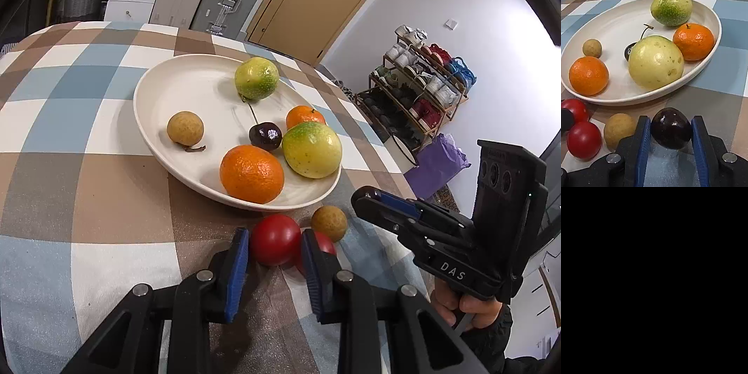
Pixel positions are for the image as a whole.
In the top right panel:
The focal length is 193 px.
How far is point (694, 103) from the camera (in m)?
0.176
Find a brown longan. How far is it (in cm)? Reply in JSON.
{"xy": [619, 130], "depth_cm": 14.0}
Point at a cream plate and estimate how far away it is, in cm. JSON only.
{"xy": [614, 21], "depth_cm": 29.5}
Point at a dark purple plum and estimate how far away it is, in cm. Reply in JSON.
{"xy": [671, 128], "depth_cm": 11.3}
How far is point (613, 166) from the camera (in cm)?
7.2
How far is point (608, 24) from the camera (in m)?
0.291
